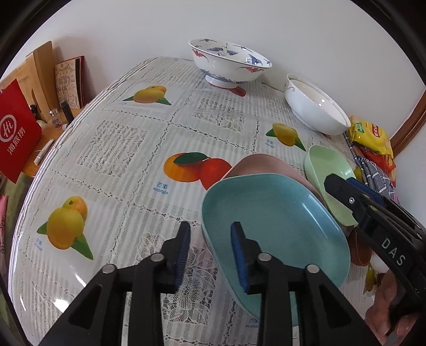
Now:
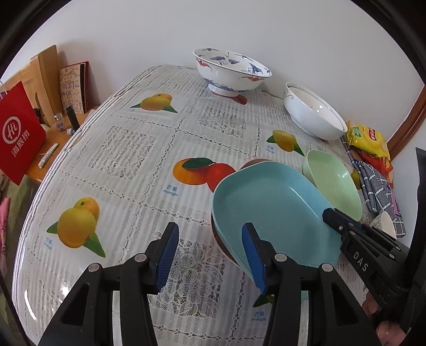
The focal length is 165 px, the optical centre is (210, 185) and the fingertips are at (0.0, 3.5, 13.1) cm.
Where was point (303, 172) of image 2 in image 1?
[304, 168]
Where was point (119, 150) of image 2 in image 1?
[108, 145]
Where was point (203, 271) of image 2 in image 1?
[194, 275]
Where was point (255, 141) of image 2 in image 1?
[254, 135]
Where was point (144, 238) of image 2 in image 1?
[132, 240]
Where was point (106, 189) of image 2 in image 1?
[94, 187]
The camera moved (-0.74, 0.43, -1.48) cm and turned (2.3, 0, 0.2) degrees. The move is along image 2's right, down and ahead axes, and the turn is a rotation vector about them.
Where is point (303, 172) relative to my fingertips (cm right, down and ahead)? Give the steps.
Match in image 1: (304, 168)
Lens distortion: too large to triangulate
Depth ≈ 25.0 cm
Right of the camera ≈ 15.9 cm
Down from the camera ≈ -2.3 cm
Offset = (right, down, depth) - fingertips = (15.9, -2.3, 25.0) - (0.0, 3.5, 13.1) = (15.9, -5.8, 11.9) cm
Between the fingers? no
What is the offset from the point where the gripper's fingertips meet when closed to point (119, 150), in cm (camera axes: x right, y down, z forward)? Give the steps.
Match in image 1: (108, 145)
Lens distortion: too large to triangulate
Depth ≈ 19.5 cm
Right of the camera ≈ -12.4 cm
Down from the camera ≈ -4.8 cm
Offset = (right, down, depth) - fingertips = (-12.4, -4.8, 19.5) - (0.0, 3.5, 13.1) = (-12.4, -8.3, 6.4) cm
Between the fingers? no
